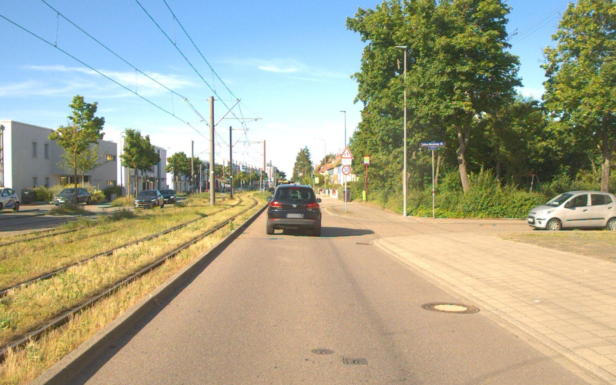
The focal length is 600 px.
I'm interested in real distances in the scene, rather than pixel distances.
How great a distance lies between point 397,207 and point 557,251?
70.6ft

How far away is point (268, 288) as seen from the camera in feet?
30.7

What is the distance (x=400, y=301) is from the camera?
8.53 m

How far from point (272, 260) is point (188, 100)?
2919cm

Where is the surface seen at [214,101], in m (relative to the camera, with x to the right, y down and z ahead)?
(-6.28, -5.85, 40.33)

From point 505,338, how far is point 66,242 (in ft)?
46.0

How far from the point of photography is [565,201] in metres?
23.3

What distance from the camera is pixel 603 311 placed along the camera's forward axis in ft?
24.2

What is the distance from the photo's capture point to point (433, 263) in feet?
41.9

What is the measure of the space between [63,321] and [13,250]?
27.9 feet

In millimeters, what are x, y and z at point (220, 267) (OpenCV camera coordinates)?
(-1715, 1395, 11679)

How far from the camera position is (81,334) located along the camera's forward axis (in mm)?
6264

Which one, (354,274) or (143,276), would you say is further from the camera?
(354,274)

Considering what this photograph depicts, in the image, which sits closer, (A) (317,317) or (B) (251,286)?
(A) (317,317)

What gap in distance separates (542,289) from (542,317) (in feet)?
5.60

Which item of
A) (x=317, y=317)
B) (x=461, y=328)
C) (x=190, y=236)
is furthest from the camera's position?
(x=190, y=236)

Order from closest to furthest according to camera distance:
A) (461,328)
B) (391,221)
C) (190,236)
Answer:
(461,328), (190,236), (391,221)

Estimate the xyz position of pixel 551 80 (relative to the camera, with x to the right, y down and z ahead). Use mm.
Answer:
(13700, -6016, 33420)

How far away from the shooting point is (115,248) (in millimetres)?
14788

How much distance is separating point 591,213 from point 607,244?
10.0 metres

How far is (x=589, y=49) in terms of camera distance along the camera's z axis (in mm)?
29907

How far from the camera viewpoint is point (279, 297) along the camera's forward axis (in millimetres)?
8631
